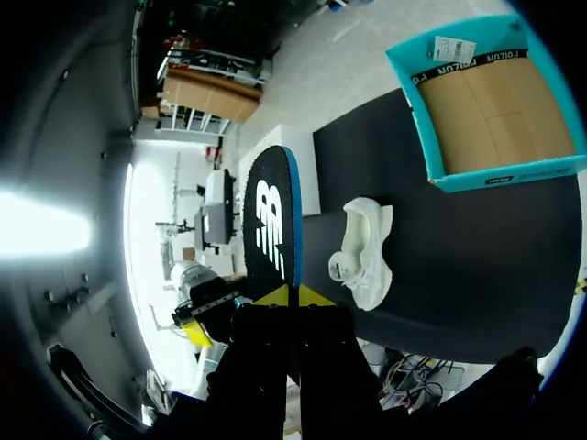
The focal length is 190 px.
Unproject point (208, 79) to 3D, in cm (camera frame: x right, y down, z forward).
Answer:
(-141.7, -225.1, 237.8)

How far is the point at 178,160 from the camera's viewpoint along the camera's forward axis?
363.2cm

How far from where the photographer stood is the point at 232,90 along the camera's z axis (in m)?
2.709

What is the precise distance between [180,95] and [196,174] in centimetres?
220.2

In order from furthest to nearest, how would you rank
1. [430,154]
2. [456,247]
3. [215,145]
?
[215,145], [456,247], [430,154]

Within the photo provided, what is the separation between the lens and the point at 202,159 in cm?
450.6

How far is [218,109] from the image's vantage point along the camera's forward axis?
3.032 m

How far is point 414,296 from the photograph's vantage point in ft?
1.221

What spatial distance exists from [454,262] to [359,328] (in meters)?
0.348

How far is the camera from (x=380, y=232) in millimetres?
417

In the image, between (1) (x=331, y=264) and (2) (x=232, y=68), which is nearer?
(1) (x=331, y=264)

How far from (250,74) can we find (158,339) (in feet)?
20.678

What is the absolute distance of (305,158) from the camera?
633 millimetres

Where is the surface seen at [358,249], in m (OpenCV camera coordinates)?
(0.149, 0.079, 0.437)

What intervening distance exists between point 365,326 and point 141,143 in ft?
18.367

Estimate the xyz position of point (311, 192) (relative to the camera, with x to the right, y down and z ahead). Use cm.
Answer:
(5.4, -7.9, 63.2)

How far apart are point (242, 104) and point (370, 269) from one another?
11.340 feet

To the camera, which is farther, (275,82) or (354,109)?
(275,82)

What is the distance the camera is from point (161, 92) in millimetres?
2760

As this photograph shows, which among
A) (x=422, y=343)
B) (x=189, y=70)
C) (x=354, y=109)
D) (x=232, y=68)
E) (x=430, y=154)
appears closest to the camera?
(x=430, y=154)

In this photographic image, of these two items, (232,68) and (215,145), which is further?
(215,145)

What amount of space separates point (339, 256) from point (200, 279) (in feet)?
0.947

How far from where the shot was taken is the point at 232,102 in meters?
2.869
